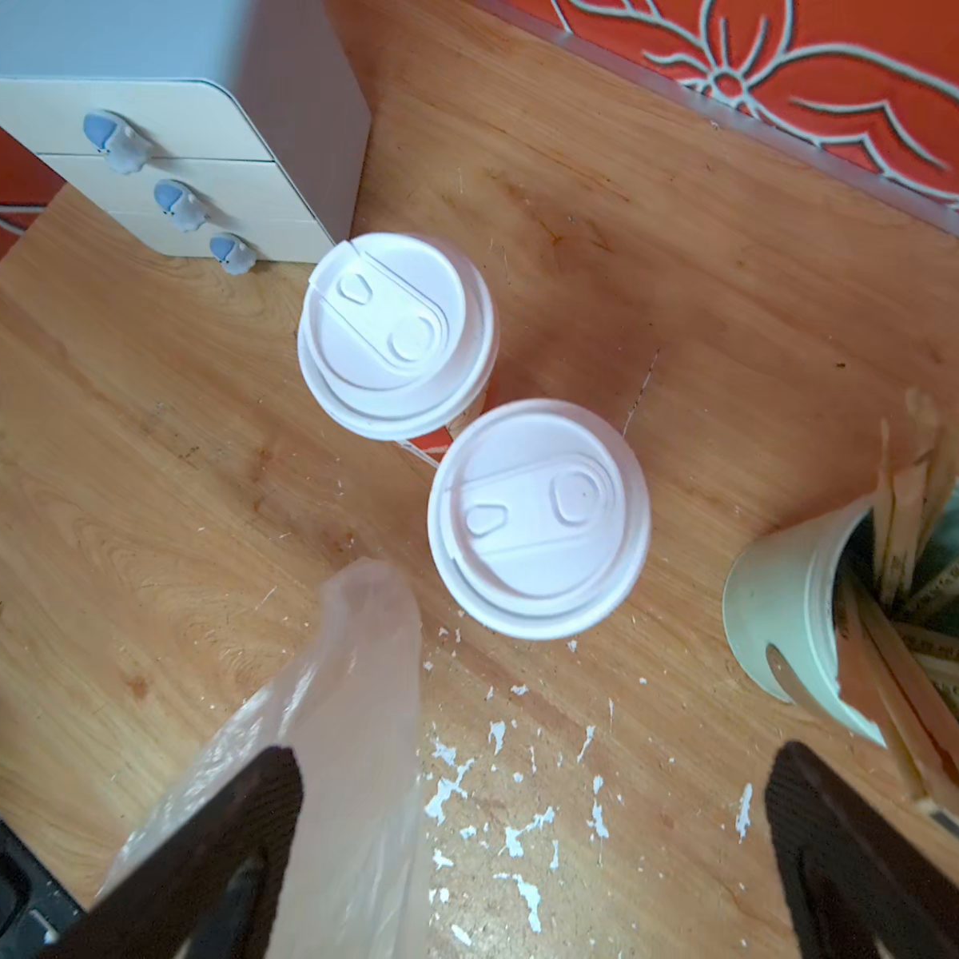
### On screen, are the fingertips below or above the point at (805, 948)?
above

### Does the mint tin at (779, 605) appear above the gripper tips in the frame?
yes

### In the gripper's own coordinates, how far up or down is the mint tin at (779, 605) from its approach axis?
8.3 cm down

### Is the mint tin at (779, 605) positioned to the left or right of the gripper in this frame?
right

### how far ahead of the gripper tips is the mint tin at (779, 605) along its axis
14.2 cm

